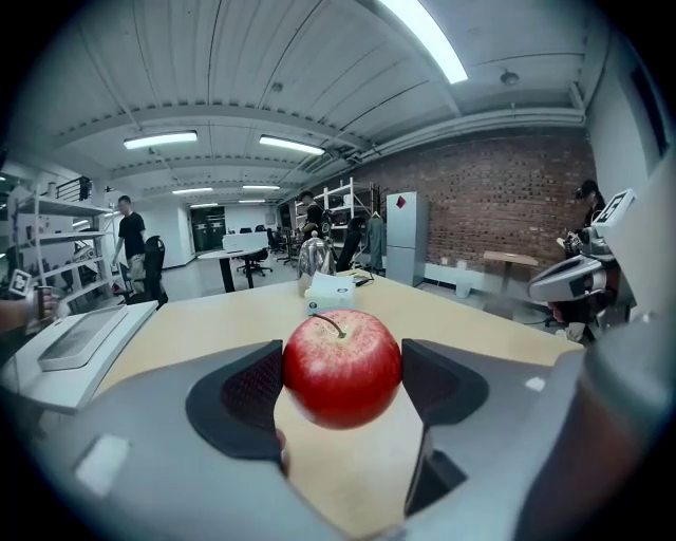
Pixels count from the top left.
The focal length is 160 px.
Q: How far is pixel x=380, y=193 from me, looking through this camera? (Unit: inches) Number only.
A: 125.4
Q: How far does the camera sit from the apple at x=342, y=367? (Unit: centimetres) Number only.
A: 6.8
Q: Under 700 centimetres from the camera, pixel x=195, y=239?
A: yep
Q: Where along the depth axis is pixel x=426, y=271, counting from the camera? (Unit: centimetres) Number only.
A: 272.4
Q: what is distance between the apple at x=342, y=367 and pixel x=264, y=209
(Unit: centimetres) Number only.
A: 626.2
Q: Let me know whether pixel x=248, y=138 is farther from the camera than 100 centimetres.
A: yep
